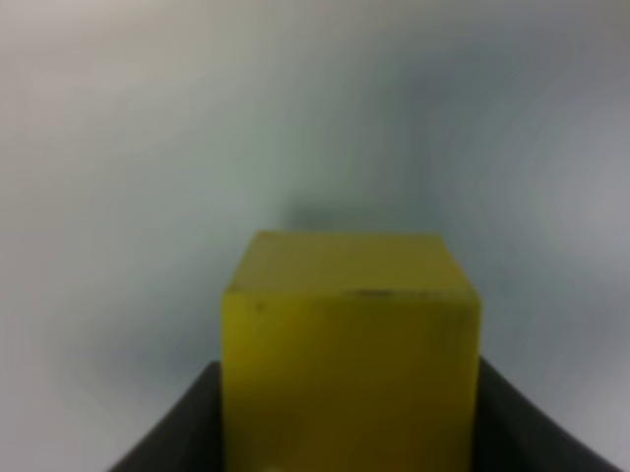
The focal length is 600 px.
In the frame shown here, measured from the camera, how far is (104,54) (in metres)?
0.135

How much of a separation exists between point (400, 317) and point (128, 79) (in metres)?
0.085

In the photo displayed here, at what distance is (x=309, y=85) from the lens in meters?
0.144

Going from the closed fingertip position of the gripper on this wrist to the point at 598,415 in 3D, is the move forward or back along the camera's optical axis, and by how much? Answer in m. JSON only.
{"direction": "back", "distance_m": 0.030}

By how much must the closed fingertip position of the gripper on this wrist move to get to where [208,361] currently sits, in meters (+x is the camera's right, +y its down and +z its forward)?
(-0.033, 0.005, 0.047)

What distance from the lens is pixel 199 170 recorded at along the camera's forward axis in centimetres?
14.7

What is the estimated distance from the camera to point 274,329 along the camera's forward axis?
9.9cm

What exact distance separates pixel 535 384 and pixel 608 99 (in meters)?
0.086

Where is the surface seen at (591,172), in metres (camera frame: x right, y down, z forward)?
(0.074, -0.017, 0.164)

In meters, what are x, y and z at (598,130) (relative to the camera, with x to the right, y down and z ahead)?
(0.074, -0.028, 0.160)

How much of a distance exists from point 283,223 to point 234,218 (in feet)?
0.042

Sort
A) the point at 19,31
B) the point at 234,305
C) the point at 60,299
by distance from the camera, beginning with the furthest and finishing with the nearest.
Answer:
the point at 60,299, the point at 19,31, the point at 234,305

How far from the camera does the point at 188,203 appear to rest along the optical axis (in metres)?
0.150

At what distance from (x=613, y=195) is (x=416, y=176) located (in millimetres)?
57

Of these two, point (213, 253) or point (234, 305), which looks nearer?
point (234, 305)

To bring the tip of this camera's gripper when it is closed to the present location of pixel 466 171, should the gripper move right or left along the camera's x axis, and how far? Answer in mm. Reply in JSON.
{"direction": "right", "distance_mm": 37}

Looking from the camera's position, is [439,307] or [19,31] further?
[19,31]

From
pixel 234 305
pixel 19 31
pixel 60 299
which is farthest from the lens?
pixel 60 299

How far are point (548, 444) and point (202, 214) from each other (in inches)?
3.70

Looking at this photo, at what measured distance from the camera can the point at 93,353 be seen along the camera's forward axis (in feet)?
0.525

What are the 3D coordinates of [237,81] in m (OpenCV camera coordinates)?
(-0.019, -0.037, 0.141)

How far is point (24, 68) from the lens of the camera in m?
0.134

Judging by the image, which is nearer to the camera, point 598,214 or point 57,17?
point 57,17

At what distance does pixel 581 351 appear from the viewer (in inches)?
7.32

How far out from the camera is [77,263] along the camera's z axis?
0.151 metres

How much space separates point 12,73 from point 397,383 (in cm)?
10.6

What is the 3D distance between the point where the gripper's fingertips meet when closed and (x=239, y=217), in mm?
53
